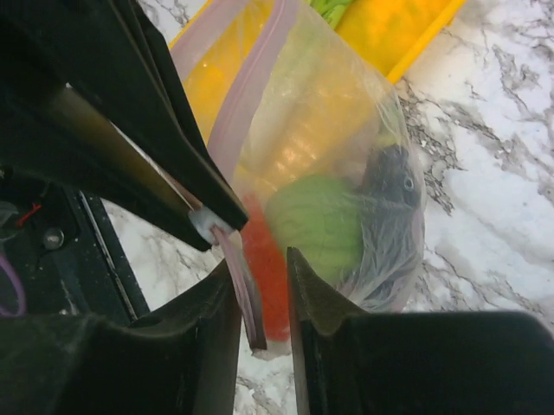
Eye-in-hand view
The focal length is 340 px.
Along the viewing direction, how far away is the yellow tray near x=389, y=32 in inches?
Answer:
Somewhere near 17.1 inches.
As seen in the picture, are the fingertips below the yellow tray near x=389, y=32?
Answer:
Yes.
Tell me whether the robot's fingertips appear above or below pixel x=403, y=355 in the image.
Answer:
The robot's fingertips appear above pixel x=403, y=355 in the image.
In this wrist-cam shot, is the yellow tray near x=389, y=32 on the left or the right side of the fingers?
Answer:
Hmm, right.
